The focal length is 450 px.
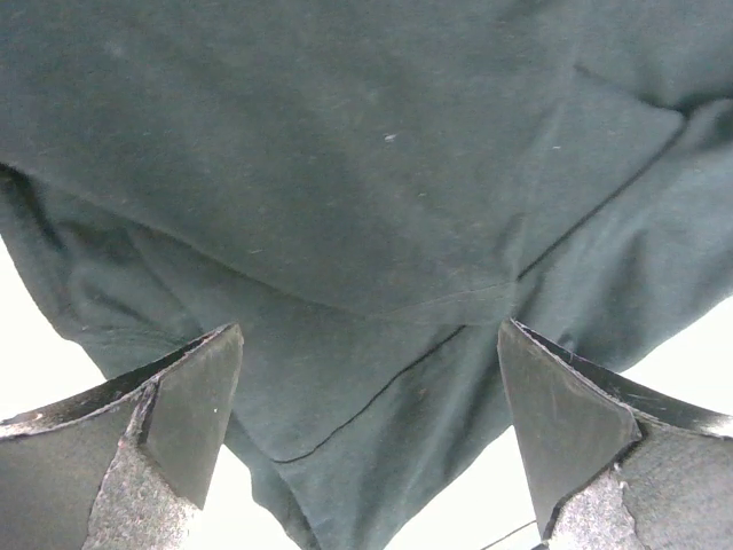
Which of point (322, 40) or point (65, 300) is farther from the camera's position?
point (65, 300)

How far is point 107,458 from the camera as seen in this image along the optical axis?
0.075 meters

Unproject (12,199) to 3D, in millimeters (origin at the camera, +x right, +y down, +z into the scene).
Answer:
(-118, -25, 146)

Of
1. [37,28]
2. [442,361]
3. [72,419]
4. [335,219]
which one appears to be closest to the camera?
[72,419]

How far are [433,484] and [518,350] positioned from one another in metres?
0.138

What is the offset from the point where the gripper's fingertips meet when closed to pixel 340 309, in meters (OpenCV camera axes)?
(-0.011, -0.005, 0.031)

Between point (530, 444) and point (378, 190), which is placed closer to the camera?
point (530, 444)

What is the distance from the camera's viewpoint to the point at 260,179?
137mm

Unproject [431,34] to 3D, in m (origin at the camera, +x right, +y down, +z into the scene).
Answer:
(0.017, -0.072, 0.133)

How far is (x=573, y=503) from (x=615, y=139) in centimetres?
13.3

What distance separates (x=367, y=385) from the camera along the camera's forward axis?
0.200 meters

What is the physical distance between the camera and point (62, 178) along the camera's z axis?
12.5cm

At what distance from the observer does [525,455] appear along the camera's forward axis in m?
0.124

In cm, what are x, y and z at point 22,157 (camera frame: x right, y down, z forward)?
(-9.6, -3.3, 12.2)

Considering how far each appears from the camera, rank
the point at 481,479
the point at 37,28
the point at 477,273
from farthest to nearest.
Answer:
the point at 481,479 → the point at 477,273 → the point at 37,28

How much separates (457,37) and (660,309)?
0.163 m

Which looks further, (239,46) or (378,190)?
(378,190)

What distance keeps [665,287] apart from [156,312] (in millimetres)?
224

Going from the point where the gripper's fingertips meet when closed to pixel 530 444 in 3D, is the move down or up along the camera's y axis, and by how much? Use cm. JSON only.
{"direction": "down", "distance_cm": 2.6}

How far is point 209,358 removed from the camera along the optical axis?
0.120 metres

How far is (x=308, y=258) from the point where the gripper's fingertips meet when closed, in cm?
3.2

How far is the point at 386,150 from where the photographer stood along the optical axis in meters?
0.145

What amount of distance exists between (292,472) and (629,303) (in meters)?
0.176

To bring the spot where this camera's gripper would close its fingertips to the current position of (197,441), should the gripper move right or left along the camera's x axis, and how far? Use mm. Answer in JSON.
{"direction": "left", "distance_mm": 42}

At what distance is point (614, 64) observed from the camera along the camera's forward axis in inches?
6.45

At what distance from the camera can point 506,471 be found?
277mm

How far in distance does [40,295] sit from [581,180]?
0.205m
